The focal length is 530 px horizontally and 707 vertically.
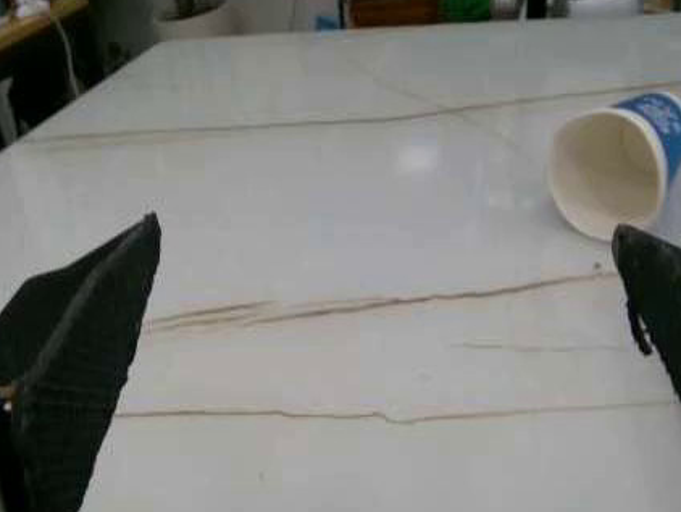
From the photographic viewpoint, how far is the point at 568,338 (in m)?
0.349

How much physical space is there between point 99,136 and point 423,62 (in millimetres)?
465

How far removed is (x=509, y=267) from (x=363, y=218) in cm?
13.7

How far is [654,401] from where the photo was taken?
12.06 inches

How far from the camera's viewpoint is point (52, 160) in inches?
26.76

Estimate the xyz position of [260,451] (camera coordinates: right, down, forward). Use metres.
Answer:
(-0.049, 0.088, 0.319)

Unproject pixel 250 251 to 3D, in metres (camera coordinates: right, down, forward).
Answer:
(-0.081, -0.004, 0.470)

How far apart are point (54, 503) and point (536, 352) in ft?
1.037

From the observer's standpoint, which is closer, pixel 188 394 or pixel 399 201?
pixel 188 394

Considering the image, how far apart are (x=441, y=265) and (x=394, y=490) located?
0.541ft

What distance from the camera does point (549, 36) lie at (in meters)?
0.743

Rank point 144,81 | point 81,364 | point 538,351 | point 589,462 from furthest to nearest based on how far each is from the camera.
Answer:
1. point 144,81
2. point 538,351
3. point 589,462
4. point 81,364

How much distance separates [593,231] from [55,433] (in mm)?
422

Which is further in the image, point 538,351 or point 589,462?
point 538,351

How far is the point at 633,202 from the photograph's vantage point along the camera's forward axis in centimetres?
40.5

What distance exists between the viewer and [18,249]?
528 mm

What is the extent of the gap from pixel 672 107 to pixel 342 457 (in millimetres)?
344

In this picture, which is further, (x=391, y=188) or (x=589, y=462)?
(x=391, y=188)

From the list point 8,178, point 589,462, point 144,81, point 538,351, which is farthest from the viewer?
point 144,81

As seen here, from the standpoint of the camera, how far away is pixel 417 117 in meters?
0.616

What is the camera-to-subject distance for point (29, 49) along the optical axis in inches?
61.71

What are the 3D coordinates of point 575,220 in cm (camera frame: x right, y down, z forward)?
(19.1, -2.2, 42.8)

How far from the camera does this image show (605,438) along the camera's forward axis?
29.4 centimetres
